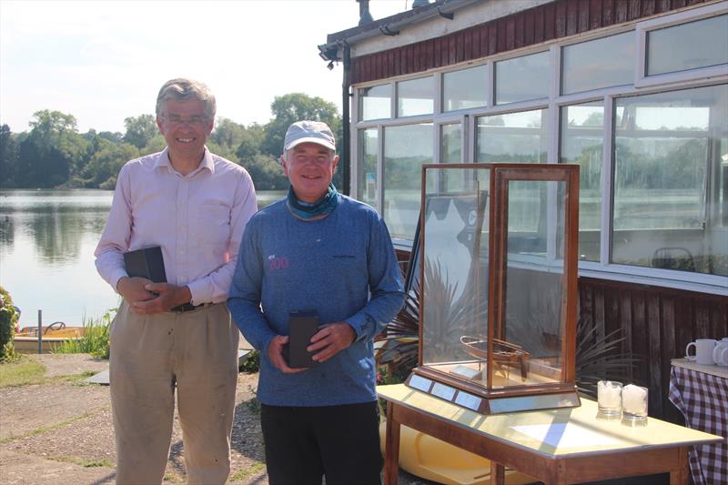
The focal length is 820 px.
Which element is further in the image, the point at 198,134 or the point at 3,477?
the point at 3,477

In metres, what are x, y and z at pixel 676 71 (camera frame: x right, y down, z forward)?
(1.99, -1.09, 5.20)

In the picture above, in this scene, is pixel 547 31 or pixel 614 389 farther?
pixel 547 31

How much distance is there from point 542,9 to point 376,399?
4473 millimetres

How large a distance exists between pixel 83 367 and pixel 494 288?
21.7 feet

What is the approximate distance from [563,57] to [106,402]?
463cm

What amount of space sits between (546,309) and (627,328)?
8.49ft

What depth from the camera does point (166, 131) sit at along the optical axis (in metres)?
3.19

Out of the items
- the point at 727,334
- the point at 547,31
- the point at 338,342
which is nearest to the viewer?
the point at 338,342

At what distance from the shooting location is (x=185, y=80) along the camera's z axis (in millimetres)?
3176

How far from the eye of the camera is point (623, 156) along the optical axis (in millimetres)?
5723

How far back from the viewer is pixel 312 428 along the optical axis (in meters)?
2.80

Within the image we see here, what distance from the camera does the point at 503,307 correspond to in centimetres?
325

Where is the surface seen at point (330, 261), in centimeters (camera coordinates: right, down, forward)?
(-11, 7, 279)

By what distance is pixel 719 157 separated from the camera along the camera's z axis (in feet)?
16.6

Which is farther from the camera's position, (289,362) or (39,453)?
(39,453)

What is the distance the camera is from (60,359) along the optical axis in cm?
937

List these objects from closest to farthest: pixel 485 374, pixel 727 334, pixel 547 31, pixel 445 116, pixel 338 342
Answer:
pixel 338 342 → pixel 485 374 → pixel 727 334 → pixel 547 31 → pixel 445 116

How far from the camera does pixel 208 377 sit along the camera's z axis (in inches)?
129

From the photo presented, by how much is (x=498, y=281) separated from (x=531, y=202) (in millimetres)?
530

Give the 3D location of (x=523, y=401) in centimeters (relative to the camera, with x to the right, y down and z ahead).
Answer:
(60, 60, 309)

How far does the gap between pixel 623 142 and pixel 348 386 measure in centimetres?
367

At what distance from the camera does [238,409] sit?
6.39 metres
